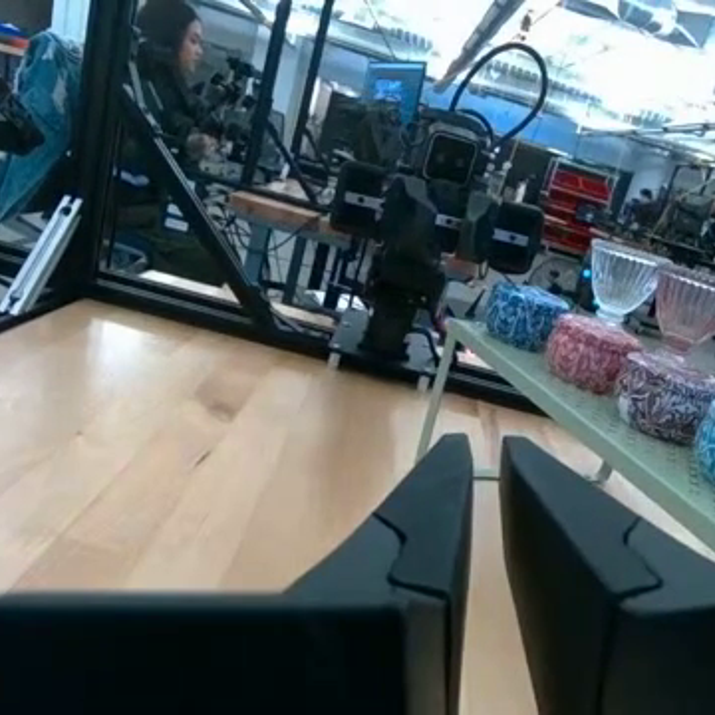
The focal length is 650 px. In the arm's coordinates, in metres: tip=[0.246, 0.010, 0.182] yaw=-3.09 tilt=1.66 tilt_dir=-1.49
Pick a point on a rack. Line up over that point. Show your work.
Rack: pixel (694, 495)
Where the gripper would land: below the image
Gap right in the image ≈ 0.136 m
Gap up in the image ≈ 0.177 m
Image right, in the arm's axes = (cos(yaw), sin(yaw)) = (cos(-3.09), sin(-3.09)) = (-0.999, -0.052)
Image up, in the arm's axes = (-sin(yaw), cos(yaw)) = (0.052, -0.999)
Move = gap right × image right + gap up × image up = 0.136 × (-0.999, -0.052) + 0.177 × (0.052, -0.999) = (-0.127, -0.184) m
Goal = tip + move = (0.246, 0.010) + (-0.127, -0.184) = (0.119, -0.174) m
Distance to move = √((-0.127)² + (-0.184)²) = 0.224 m
Lined up before moving (within 0.02 m)? 0.224 ≥ 0.02, so no
